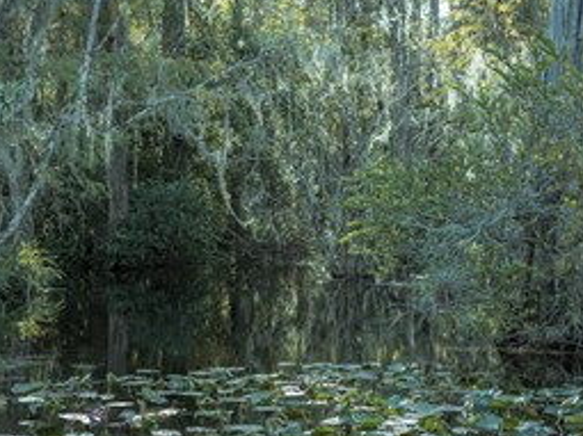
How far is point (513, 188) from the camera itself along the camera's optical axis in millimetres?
9711

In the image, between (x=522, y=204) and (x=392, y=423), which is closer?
(x=392, y=423)

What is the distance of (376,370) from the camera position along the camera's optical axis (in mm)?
8694

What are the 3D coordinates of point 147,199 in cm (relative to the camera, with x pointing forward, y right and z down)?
(1872, -201, -25)

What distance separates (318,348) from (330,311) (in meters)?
3.40

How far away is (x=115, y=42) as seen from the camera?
17074 millimetres

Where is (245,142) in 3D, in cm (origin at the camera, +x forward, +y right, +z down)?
(1903, -65, -107)

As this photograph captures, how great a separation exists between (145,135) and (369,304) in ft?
21.2

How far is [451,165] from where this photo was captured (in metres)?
10.3

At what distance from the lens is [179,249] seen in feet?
62.4

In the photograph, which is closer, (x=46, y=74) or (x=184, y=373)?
(x=184, y=373)

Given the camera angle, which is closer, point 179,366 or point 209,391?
point 209,391

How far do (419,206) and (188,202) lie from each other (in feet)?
29.9

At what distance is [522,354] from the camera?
10.0 metres

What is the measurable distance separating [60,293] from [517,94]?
8.08 m

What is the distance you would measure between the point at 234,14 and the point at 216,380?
12.6 m

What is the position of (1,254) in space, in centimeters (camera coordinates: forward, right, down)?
(959, -208, 26)

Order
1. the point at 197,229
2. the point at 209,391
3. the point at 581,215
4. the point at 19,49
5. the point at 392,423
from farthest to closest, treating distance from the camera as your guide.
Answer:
the point at 197,229 → the point at 19,49 → the point at 581,215 → the point at 209,391 → the point at 392,423

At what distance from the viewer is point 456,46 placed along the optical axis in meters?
15.3

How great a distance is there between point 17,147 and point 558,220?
387 centimetres

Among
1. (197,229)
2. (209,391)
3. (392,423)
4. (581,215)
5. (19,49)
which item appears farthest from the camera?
(197,229)

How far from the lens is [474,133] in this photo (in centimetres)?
1032

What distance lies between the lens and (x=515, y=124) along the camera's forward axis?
987cm
